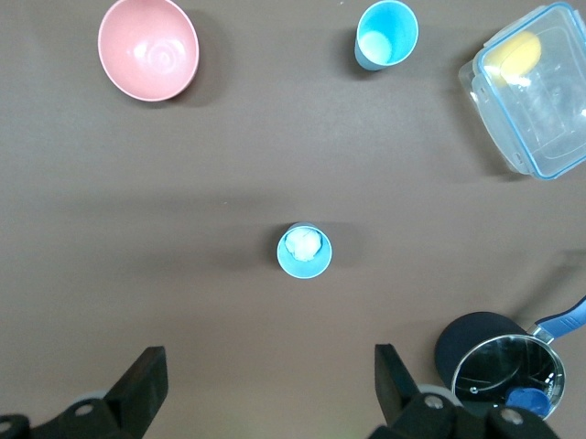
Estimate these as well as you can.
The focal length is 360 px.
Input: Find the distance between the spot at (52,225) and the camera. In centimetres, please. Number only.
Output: 58.0
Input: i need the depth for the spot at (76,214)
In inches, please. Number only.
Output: 22.7
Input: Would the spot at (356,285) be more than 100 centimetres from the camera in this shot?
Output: no
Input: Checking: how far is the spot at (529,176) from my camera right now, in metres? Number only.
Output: 0.556
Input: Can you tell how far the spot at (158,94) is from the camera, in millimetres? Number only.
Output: 513
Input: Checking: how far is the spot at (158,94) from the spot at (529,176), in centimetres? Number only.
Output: 58.3
